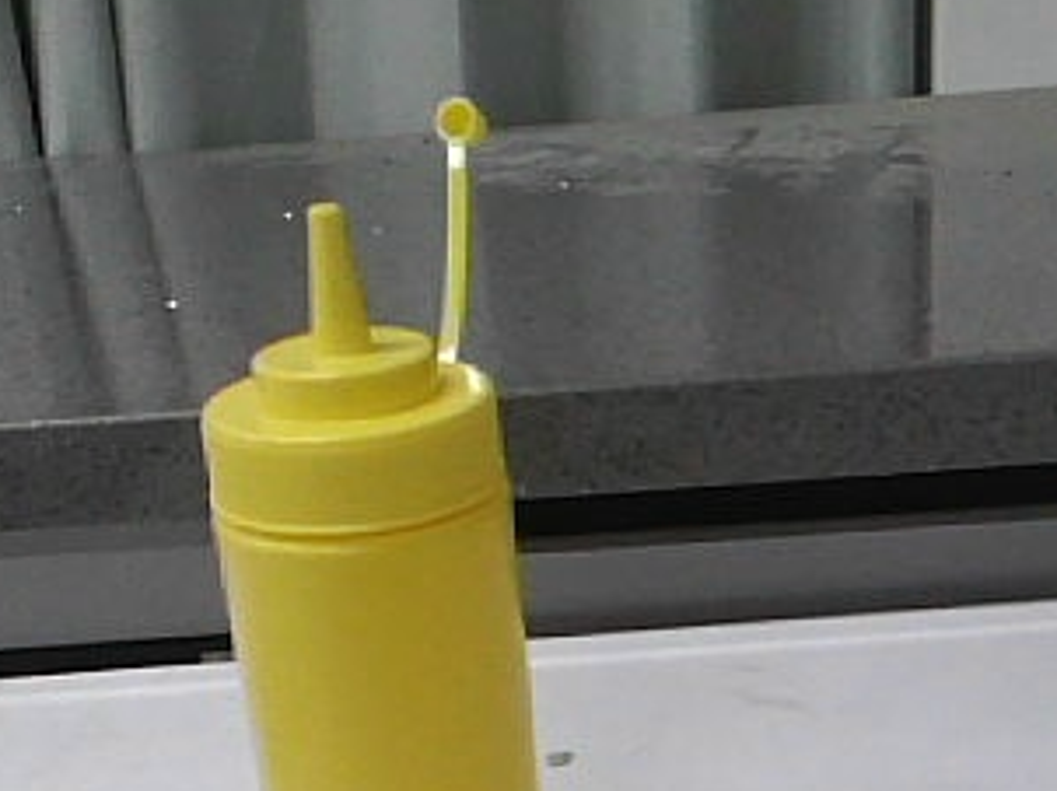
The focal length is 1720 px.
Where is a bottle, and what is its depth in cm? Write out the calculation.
Pixel: (362, 502)
Edges: (242, 676), (522, 631)
Apparent span = √((522 − 242)² + (676 − 631)²) = 284 px
True span ≈ 5.9 cm
Depth = focal length × true span / apparent span = 1720 × 5.9 / 284 = 35.7 cm
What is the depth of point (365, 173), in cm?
102.7
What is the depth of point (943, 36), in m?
1.10
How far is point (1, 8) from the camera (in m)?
1.09
